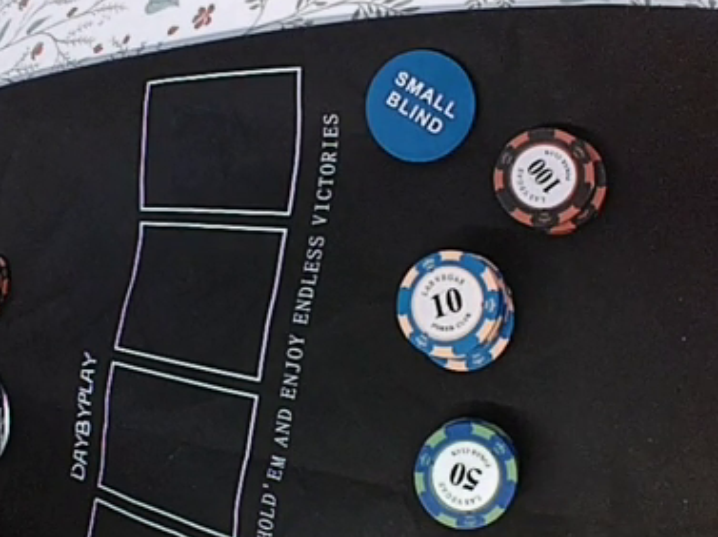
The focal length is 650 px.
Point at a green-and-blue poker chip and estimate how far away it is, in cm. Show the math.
Position in the image: (465, 477)
Endpoints: (466, 419), (466, 528)
Apparent size = 528 - 419 = 109 px
True size ≈ 4.1 cm
Distance = focal length · true size / apparent size = 650 · 4.1 / 109 = 24.4 cm
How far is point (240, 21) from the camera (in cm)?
33.6
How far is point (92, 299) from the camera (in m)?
0.35
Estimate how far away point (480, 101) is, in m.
0.26
